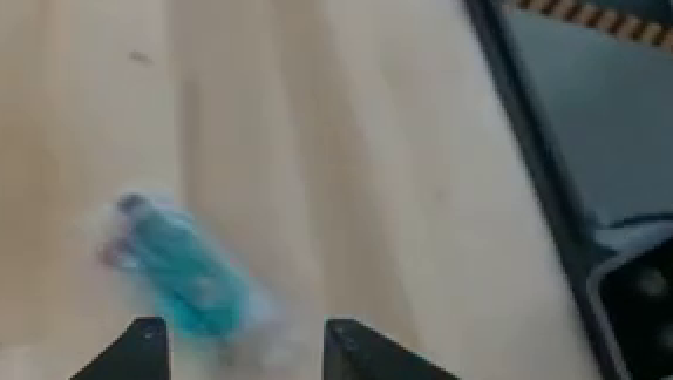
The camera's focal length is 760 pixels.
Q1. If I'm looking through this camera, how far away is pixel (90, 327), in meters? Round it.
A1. ~0.20 meters

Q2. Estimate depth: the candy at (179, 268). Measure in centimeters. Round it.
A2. ~22 centimeters

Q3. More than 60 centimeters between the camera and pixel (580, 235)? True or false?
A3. False

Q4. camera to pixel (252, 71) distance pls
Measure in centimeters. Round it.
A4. ~29 centimeters

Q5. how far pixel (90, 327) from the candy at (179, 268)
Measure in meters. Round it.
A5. ~0.03 meters

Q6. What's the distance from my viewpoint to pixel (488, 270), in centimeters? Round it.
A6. ~28 centimeters

